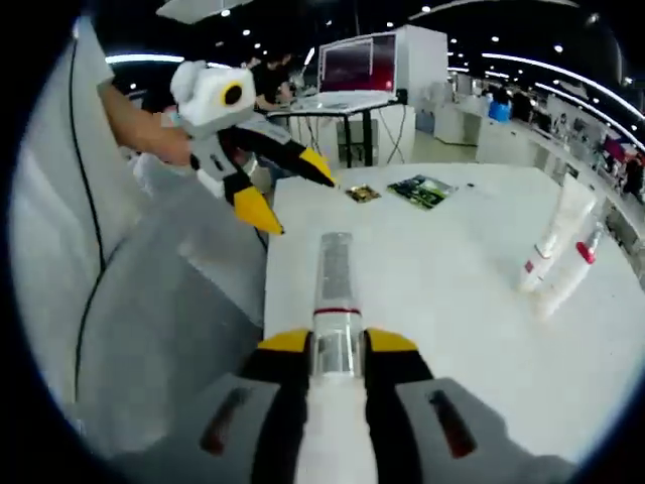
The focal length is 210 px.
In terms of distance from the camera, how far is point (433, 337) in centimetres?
21.1

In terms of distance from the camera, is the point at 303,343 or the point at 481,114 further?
the point at 481,114

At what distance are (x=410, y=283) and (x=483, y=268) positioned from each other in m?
0.133

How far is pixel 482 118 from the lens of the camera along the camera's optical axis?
2076mm

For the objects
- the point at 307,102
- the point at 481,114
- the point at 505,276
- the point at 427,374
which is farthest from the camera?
the point at 481,114

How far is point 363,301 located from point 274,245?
17.7 cm

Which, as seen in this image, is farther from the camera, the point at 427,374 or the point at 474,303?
the point at 474,303

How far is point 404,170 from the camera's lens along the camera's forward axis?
54.4 cm

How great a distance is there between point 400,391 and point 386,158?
88.07 inches

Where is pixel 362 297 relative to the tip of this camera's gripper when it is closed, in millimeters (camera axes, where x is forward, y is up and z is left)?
(134, -24, -22)

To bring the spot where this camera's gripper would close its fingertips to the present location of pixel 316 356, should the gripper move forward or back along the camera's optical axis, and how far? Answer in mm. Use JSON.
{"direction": "back", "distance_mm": 35}

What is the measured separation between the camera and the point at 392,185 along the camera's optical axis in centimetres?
47.7

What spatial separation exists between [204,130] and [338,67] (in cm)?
70.2

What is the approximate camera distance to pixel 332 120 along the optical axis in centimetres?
165.1

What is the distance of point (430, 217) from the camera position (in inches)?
14.97

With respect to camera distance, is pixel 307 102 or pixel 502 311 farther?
pixel 307 102

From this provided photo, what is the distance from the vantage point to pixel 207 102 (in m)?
0.133

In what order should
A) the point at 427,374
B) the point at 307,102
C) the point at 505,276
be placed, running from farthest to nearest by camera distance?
1. the point at 307,102
2. the point at 505,276
3. the point at 427,374

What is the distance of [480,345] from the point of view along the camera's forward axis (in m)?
0.190

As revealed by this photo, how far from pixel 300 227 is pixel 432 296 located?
24.9 centimetres

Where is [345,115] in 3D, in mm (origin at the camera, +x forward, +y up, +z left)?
(432, 279, -19)

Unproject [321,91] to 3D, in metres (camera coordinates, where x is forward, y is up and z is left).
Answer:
(0.697, 0.576, 0.059)

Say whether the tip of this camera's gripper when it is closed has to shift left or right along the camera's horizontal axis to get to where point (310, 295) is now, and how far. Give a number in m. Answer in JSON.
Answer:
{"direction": "left", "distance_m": 0.045}

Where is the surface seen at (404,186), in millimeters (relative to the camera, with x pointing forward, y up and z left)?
(472, 118, -160)

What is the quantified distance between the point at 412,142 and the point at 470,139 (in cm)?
219.1

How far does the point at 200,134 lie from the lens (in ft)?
0.511

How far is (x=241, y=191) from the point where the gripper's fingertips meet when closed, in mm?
133
